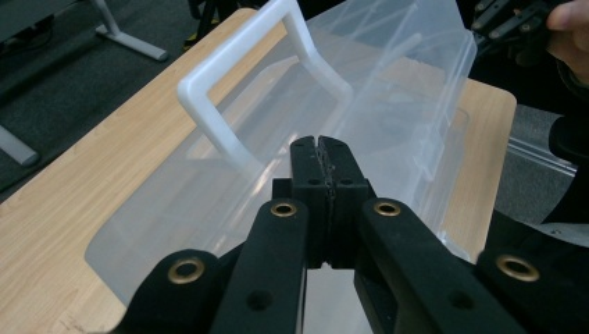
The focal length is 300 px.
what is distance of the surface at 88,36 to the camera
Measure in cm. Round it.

The surface at 88,36 sits about 172 centimeters away.

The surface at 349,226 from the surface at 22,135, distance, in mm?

Estimated: 1735 millimeters.

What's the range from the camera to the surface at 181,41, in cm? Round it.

Estimated at 170 centimeters.

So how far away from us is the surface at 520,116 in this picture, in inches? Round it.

The camera is 52 inches from the surface at 520,116.

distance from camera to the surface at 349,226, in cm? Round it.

It's 9 centimeters away.

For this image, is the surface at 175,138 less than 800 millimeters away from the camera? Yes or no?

Yes

